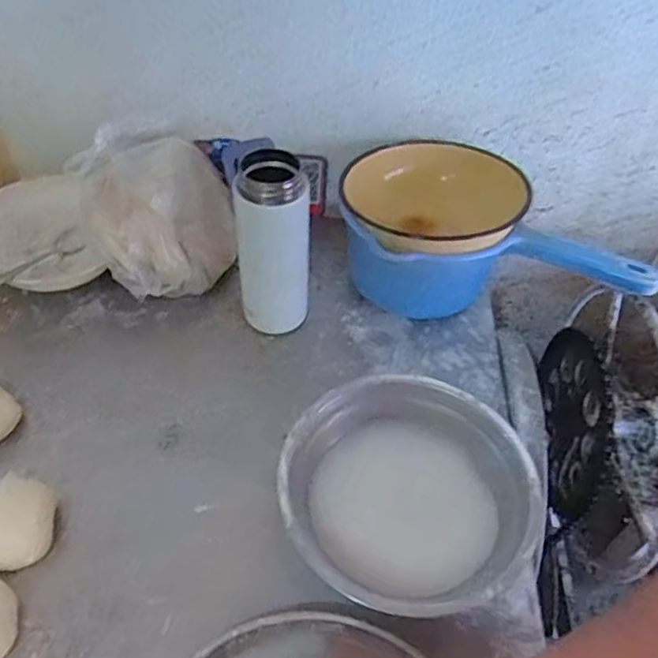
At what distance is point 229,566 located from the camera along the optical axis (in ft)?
1.570

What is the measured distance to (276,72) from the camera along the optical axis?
64.2 centimetres

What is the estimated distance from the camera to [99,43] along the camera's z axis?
64.1cm

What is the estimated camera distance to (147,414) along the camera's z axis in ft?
1.862

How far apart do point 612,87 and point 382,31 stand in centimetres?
24.7

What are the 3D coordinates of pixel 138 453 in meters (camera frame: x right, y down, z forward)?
(-0.165, 0.108, 0.539)

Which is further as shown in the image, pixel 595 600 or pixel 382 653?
pixel 595 600

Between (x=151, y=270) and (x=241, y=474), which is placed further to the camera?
(x=151, y=270)

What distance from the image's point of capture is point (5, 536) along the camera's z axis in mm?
468

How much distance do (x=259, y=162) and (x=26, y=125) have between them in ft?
1.185

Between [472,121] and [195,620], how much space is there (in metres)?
0.553

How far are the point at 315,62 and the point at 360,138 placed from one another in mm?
98

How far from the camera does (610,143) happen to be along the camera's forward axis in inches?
27.12

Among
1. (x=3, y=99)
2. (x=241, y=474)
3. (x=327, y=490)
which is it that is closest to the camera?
(x=327, y=490)

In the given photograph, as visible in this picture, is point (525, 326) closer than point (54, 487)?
No

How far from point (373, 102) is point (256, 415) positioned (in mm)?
352

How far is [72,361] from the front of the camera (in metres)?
0.601

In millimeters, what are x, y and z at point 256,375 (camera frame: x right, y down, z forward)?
(-71, 45, 607)

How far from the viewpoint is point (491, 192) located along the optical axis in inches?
26.57

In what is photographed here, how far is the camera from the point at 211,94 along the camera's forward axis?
0.664m

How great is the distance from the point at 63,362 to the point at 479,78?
0.502 m

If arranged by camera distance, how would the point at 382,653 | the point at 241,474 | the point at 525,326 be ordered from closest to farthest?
the point at 382,653 → the point at 241,474 → the point at 525,326

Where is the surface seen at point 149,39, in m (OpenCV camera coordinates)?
(-0.181, -0.292, 0.626)
